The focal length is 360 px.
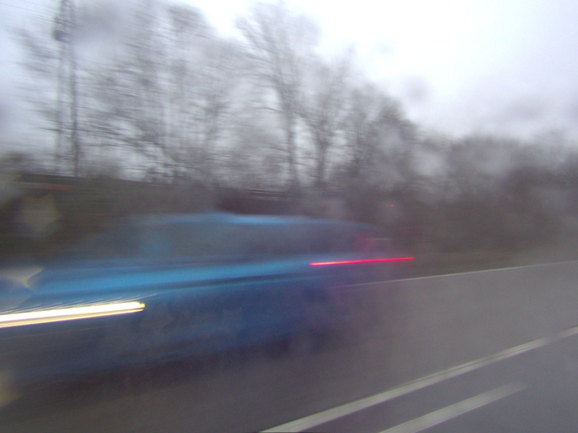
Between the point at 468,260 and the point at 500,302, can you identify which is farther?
the point at 468,260

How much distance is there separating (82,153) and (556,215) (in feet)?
97.6

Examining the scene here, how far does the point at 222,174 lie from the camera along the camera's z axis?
1312 centimetres

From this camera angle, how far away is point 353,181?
22040 millimetres

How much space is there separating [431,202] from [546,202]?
10.6 m

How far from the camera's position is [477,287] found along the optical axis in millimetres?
7781

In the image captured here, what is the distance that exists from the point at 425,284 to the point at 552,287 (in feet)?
17.0

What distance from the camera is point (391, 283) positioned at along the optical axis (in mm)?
4562

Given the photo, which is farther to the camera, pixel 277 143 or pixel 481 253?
pixel 277 143

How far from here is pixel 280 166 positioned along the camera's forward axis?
61.8 ft

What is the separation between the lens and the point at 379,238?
4.70 meters

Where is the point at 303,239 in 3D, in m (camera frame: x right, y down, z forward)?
(0.18, 0.27, 4.46)

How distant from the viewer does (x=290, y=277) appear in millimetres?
3722

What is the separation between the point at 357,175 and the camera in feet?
69.9

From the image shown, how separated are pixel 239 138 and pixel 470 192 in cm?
1437

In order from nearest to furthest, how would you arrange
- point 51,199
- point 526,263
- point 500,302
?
point 500,302
point 51,199
point 526,263

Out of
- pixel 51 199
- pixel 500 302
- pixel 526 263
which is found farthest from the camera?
pixel 526 263

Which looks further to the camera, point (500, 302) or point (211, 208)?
point (211, 208)

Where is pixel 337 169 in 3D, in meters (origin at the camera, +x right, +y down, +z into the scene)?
(2.91, -2.75, 21.49)

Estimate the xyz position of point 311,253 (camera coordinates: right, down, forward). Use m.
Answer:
(0.28, 0.43, 4.30)

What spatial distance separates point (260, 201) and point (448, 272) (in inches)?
279

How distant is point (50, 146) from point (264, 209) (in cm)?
699

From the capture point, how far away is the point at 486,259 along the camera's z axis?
13.4m
